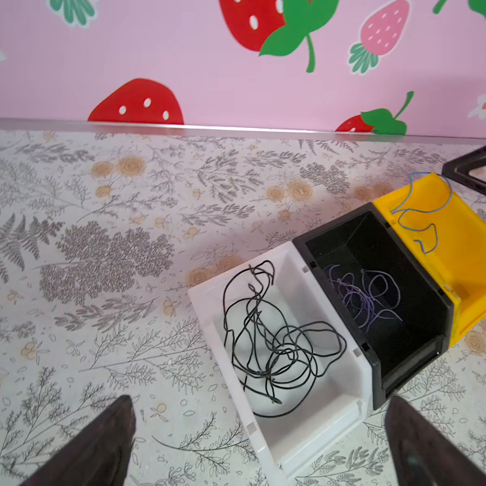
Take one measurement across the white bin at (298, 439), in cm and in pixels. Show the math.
True span ≈ 12.0 cm
Opposite edges: (229, 391), (349, 333)
Apparent span = √((349 − 229)² + (391 − 333)²) = 133 px
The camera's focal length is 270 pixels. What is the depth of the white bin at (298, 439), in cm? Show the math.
Distance from the camera = focal length × true span ÷ apparent span = 270 × 12.0 ÷ 133 = 24.4 cm
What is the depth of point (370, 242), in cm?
34.9
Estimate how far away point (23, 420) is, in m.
0.26
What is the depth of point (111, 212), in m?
0.37
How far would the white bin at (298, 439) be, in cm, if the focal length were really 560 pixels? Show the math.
Distance from the camera = focal length × true span ÷ apparent span = 560 × 12.0 ÷ 133 = 50.5 cm
